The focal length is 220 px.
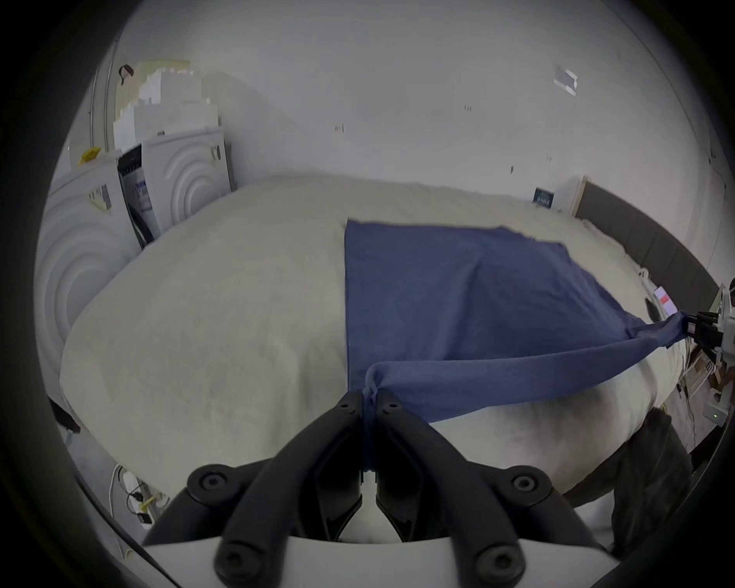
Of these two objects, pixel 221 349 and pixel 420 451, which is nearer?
pixel 420 451

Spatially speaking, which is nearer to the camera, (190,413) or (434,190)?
(190,413)

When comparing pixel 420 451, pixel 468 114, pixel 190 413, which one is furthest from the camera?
pixel 468 114

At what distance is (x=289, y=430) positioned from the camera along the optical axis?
16.1cm

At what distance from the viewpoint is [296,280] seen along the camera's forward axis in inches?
12.62

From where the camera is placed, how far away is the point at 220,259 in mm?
357

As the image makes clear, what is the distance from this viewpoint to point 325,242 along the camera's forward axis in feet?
1.345

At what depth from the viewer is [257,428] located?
0.158m

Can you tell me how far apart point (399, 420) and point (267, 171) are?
132.1 centimetres

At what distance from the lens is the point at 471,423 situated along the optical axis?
172mm

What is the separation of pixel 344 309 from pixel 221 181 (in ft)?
3.568

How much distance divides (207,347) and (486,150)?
138.1 cm

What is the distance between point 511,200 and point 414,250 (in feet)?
3.200

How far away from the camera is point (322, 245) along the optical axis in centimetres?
39.9

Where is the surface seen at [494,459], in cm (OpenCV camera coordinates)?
(11.7, 15.2, 14.1)

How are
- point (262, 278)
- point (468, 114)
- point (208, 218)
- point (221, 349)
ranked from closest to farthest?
point (221, 349) < point (262, 278) < point (208, 218) < point (468, 114)

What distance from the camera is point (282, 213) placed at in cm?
52.8

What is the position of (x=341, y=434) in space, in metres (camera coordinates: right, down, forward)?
(-0.010, 0.053, 0.071)

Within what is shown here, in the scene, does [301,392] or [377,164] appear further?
[377,164]

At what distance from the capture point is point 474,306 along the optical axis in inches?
11.08

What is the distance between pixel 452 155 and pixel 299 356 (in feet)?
3.949

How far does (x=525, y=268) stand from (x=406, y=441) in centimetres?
44.2

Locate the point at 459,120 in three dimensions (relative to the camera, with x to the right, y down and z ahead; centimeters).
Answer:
(46.8, -89.1, 83.4)
